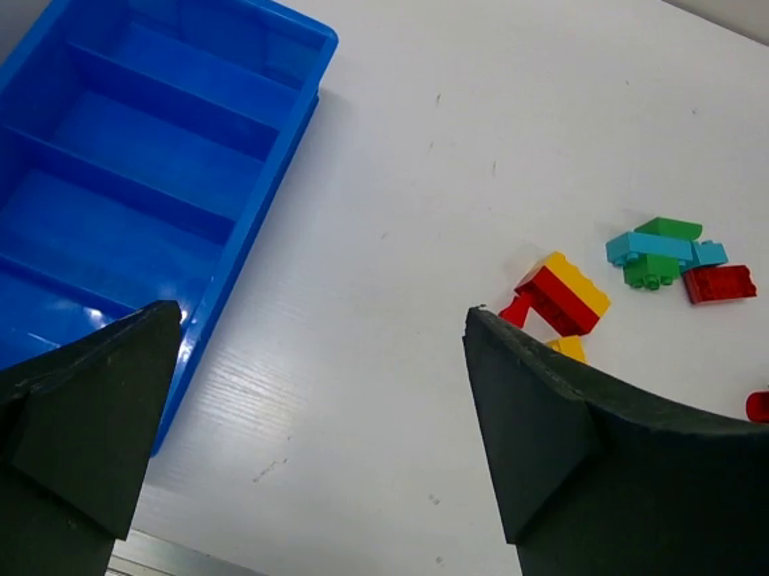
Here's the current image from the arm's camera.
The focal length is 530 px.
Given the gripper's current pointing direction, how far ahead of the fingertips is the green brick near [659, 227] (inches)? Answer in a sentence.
The axial distance from the jaws to the green brick near [659, 227] is 9.6 in.

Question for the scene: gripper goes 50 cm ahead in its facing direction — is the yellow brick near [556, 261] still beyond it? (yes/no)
No.

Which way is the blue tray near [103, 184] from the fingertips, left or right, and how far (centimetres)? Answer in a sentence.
The sideways correction needed to align the end effector with the blue tray near [103, 184] is 17.4 cm left.

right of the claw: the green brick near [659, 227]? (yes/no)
Yes.

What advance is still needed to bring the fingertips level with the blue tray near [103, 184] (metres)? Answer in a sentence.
Looking down the gripper's axis, the fingertips are behind the blue tray near [103, 184] by 0.211 m.

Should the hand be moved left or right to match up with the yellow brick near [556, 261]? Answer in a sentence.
The yellow brick near [556, 261] is positioned to the gripper's right.

